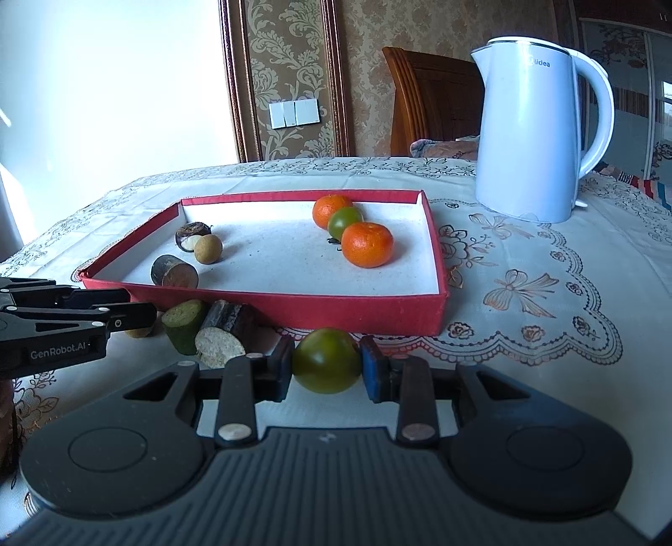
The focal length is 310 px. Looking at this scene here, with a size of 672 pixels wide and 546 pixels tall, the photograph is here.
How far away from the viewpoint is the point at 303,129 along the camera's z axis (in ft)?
3.365

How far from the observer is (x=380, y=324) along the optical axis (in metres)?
0.191

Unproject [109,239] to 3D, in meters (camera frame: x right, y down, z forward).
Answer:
(-0.334, -0.040, 0.401)

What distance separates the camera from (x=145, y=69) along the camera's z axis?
0.756 metres

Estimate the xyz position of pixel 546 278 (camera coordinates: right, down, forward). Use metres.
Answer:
(0.191, 0.011, 0.222)

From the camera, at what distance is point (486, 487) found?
1.48 inches

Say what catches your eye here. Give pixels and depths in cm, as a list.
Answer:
- green round fruit [326, 360]: 12.1 cm

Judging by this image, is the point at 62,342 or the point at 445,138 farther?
the point at 445,138

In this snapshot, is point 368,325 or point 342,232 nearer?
point 368,325

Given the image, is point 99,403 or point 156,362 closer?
point 99,403

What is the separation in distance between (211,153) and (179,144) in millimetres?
119

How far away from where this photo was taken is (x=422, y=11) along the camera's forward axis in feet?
3.400

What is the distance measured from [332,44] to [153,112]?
0.667m

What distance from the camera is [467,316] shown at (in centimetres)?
20.1

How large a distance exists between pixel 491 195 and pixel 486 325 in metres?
0.241

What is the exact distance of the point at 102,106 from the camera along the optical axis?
75.3 centimetres

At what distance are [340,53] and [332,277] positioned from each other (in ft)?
3.457

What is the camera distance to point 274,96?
3.053 ft
